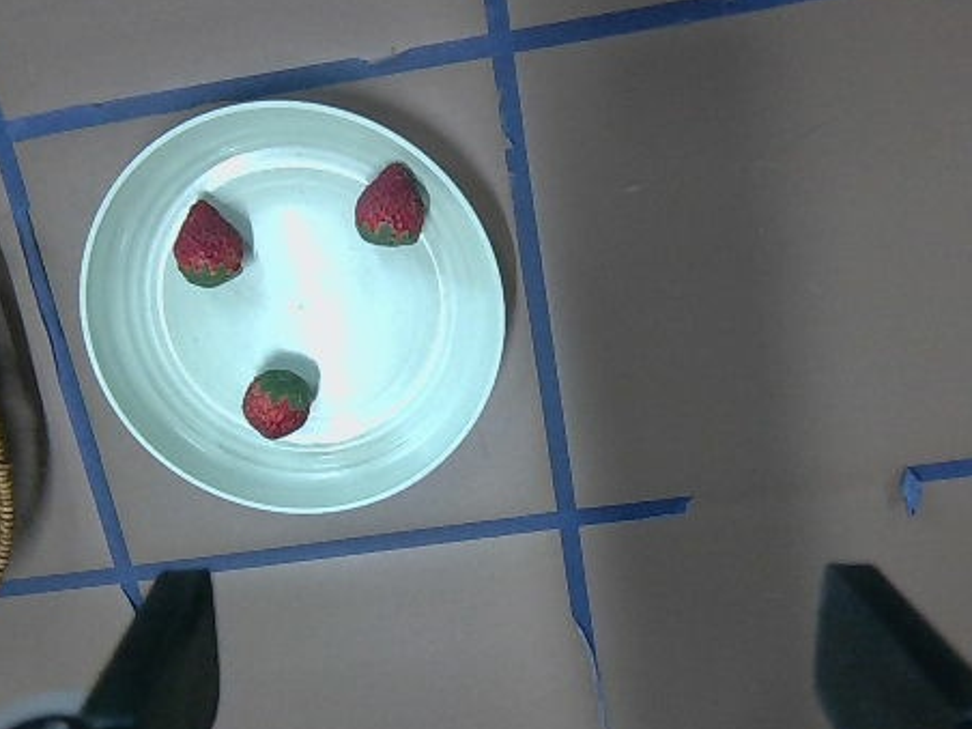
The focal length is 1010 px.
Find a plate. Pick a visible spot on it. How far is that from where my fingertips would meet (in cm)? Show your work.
Where the fingertips would meet: pixel (514, 590), depth ≈ 15.9 cm
Plate: pixel (394, 332), depth ≈ 48.0 cm
Ahead = object depth − fingertip depth = 48.0 − 15.9 = 32.1 cm
Right of the fingertips ≈ -3.4 cm
Down from the fingertips ≈ -4.5 cm
Total distance = √(ahead² + right² + down²) = √(32.1² + (-3.4)² + (-4.5)²) = 32.6 cm
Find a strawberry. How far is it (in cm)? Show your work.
Location: (390, 213)
Edges: (366, 239), (419, 186)
Size in pixels = √((419 − 366)² + (239 − 186)²) = 75 px
Real size ≈ 3.3 cm
Distance from the camera = focal length × real size / size in pixels = 1010 × 3.3 / 75 = 44.4 cm
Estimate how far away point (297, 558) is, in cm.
52.8
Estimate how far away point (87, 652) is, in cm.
55.4
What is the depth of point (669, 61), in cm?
44.2
